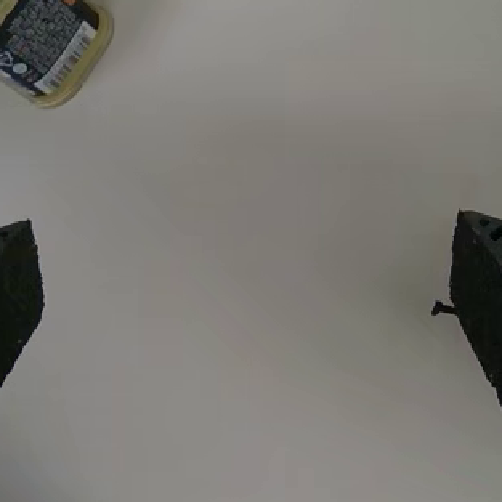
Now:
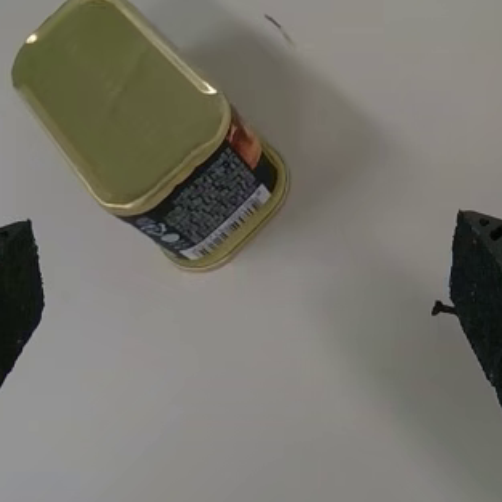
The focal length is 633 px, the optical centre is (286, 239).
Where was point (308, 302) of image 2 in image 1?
[133, 96]
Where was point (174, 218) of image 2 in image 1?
[15, 46]
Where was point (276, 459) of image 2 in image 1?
[124, 203]
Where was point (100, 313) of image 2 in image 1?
out of view
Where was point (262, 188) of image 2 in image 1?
[85, 25]
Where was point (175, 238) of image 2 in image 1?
[24, 68]
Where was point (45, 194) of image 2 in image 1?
out of view
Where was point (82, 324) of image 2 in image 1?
out of view
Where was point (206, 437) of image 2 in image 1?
[75, 208]
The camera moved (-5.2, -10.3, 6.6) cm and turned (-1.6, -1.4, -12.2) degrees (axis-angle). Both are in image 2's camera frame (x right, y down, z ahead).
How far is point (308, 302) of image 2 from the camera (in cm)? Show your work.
In image 1: (133, 96)
Lens distortion: small
Corrected for the turn = (133, 96) rotated by (1.6, 1.4, 12.2) degrees = (184, 51)
Parallax in y = 51 − 302 = -251 px
Pixels from centre = 51 − 239 = -188 px
Depth = (focal length × move down − pixels from centre × move ahead) / parallax = (633 × (-10.3) − (-188) × 6.6) / (-251) = (-6519.9 − (-1240.8)) / (-251) = -5279.1 / (-251) = 21.0 cm
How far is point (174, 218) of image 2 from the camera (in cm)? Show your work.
In image 1: (15, 46)
Lens distortion: small
Corrected for the turn = (15, 46) rotated by (1.6, 1.4, 12.2) degrees = (79, -23)
Parallax in y = -23 − 218 = -241 px
Pixels from centre = -23 − 239 = -262 px
Depth = (focal length × move down − pixels from centre × move ahead) / parallax = (633 × (-10.3) − (-262) × 6.6) / (-241) = (-6519.9 − (-1729.2)) / (-241) = -4790.7 / (-241) = 19.9 cm
